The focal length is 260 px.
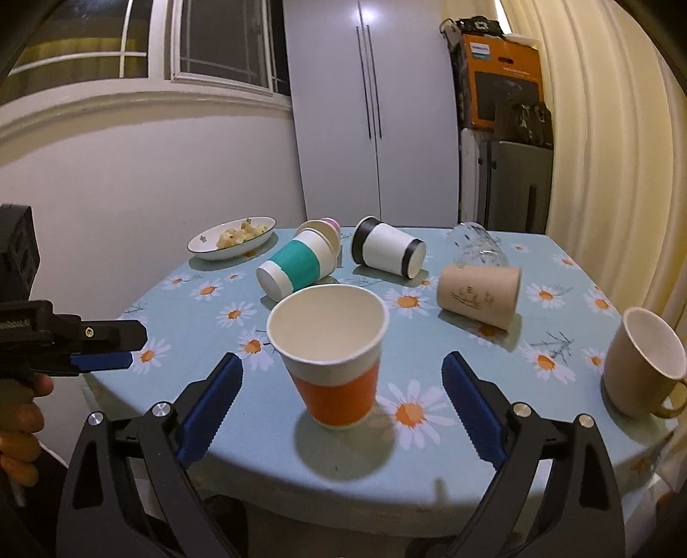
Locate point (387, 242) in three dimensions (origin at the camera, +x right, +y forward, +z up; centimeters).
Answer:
(6.4, 34.9, 5.8)

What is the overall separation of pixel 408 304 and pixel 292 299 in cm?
17.7

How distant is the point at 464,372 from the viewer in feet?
0.301

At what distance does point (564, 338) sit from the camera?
213 mm

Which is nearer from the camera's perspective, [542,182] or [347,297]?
[347,297]

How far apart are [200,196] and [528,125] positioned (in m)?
1.394

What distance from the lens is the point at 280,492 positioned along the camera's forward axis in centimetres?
15.7

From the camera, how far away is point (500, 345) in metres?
0.230

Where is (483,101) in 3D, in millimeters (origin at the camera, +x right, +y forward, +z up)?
(703, 918, 905)

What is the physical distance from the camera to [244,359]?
254 mm

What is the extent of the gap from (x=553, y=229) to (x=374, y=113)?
1167mm

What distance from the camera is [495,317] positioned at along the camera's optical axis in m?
0.226

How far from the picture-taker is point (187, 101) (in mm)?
658

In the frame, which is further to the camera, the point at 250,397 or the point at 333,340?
the point at 250,397

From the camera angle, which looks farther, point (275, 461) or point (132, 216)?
point (132, 216)

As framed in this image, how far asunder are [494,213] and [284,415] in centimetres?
120.6

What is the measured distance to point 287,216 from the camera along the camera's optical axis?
1572 mm

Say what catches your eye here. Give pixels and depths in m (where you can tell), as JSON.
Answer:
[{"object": "daisy tablecloth", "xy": [430, 335], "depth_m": 0.260}, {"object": "clear glass", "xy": [479, 245]}, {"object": "black-banded cup", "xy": [389, 251], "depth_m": 0.346}, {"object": "cream mug", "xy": [640, 369]}, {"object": "teal-banded cup", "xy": [296, 266], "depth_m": 0.326}, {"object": "beige cup", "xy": [479, 294], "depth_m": 0.235}]
